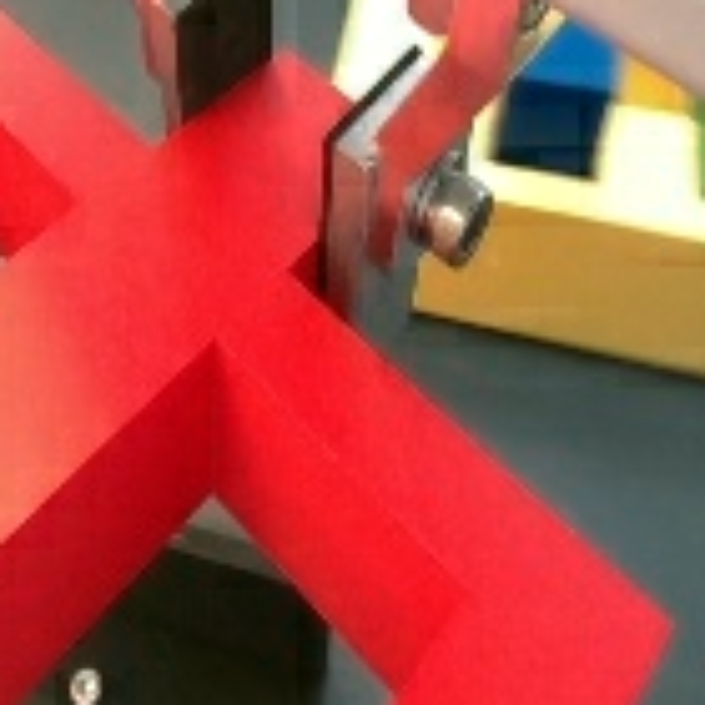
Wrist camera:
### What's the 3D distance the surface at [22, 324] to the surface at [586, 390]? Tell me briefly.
Approximately 24.4 cm.

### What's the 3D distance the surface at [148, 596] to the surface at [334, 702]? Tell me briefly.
Approximately 6.6 cm.

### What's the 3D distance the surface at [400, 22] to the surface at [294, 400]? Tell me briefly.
Approximately 24.1 cm.

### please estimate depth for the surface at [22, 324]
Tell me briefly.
Estimated at 11.6 cm.

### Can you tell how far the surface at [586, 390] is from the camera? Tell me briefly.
Depth: 31.6 cm.

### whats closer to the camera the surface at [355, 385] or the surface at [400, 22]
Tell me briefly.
The surface at [355, 385] sits closer.

